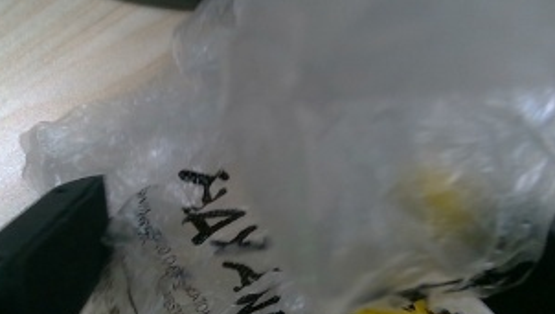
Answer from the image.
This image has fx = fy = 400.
(1) How far away from the viewer does the point at (35, 10) sit?
Solution: Approx. 11.5 centimeters.
(2) From the bag @ (317, 168), how far is the point at (8, 100)?
Solution: Approx. 8.8 centimeters.
(3) What's the depth to the bag @ (317, 168)?
Solution: Approx. 9.6 centimeters.
(4) Is the separation between the point at (105, 98) and the camera under 6 centimeters? Reply YES or NO.
Solution: NO.
(5) Calculate the distance from the point at (144, 89) to the point at (142, 274).
Solution: Approx. 4.8 centimeters.
